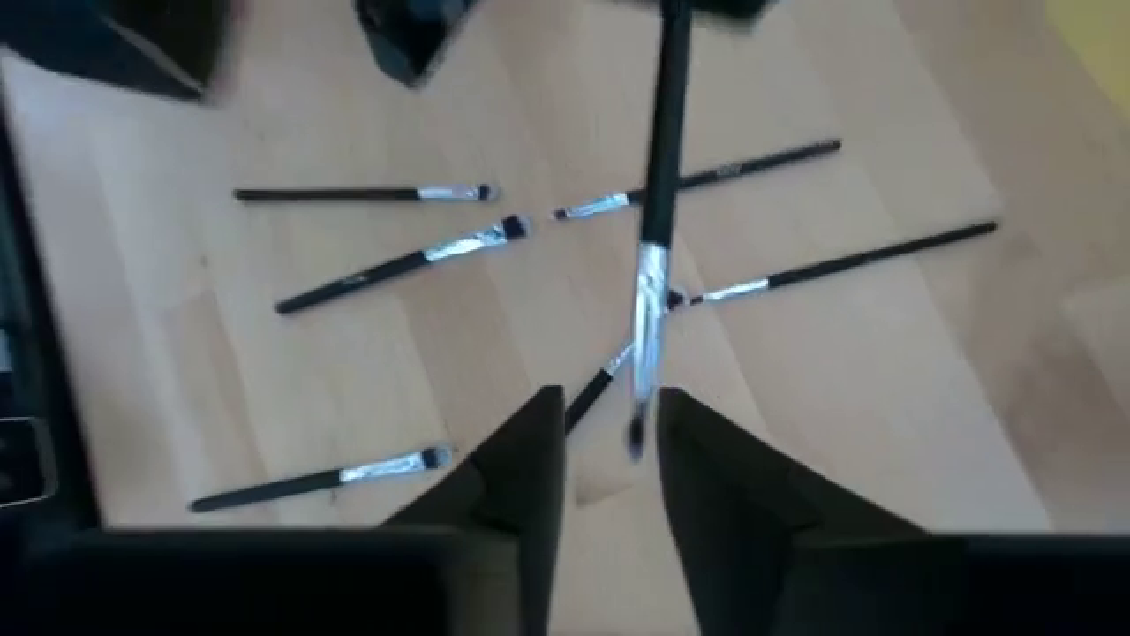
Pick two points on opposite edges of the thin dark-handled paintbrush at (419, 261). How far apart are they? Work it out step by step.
Physical size ≈ 13.6 cm
Edges: (279, 313), (526, 223)
Size in pixels = √((526 − 279)² + (313 − 223)²) = 263 px
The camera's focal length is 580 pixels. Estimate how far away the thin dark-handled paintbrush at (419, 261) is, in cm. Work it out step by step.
Depth = focal length × physical size / size in pixels = 580 × 13.6 / 263 = 30.0 cm
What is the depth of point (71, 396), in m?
0.306
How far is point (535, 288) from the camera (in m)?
0.282
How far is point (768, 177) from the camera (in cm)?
27.5
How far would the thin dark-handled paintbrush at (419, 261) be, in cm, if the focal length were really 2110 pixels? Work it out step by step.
Depth = focal length × physical size / size in pixels = 2110 × 13.6 / 263 = 109.1 cm
